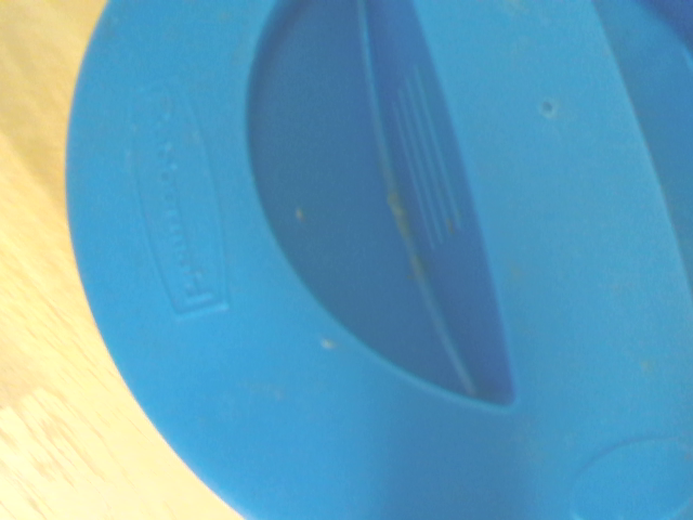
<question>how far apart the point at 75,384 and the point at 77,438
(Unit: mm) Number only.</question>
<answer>35</answer>
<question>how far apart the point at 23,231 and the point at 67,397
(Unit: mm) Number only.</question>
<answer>99</answer>
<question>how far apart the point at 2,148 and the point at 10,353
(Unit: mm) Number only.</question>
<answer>110</answer>
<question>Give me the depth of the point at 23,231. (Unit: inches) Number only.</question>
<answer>13.2</answer>
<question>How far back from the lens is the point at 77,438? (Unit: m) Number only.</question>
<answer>0.382</answer>
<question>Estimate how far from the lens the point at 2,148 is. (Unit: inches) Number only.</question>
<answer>12.6</answer>
